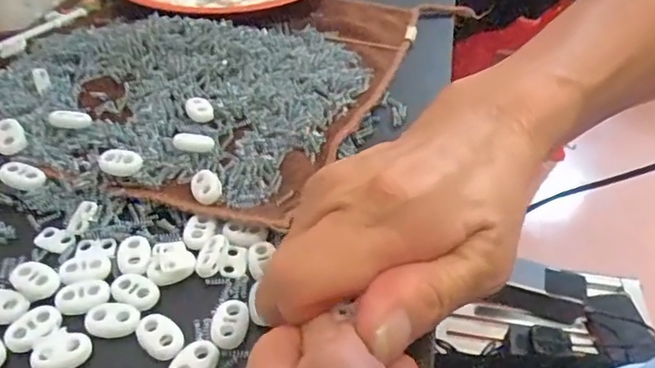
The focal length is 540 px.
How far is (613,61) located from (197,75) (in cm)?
25.7

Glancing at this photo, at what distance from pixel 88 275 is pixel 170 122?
0.119 m

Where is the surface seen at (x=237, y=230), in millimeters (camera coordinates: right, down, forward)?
(-45, 23, 268)

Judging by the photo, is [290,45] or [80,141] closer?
[80,141]

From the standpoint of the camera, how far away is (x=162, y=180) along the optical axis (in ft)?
0.955

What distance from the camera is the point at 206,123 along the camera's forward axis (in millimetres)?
332

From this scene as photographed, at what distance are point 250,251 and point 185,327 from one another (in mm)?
49

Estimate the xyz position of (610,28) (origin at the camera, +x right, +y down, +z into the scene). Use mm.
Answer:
(131, -72, 250)

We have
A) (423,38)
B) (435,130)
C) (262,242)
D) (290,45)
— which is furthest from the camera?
(423,38)

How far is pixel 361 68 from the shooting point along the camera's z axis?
384mm

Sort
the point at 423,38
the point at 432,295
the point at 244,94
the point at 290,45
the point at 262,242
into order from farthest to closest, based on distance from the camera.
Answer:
the point at 423,38
the point at 290,45
the point at 244,94
the point at 262,242
the point at 432,295

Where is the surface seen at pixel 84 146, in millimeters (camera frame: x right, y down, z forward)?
(-143, -22, 316)

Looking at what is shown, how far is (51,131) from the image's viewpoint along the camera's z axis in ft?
1.045

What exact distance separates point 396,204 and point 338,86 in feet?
0.715

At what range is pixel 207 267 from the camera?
249 mm

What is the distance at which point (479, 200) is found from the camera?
174 millimetres

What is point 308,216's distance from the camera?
0.586ft

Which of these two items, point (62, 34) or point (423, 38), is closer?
point (62, 34)

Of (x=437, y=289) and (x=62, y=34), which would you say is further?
(x=62, y=34)

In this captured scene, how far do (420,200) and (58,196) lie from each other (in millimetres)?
214

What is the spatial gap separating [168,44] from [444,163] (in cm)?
27.8

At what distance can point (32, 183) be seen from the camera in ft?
0.952

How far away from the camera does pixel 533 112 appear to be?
0.213 meters
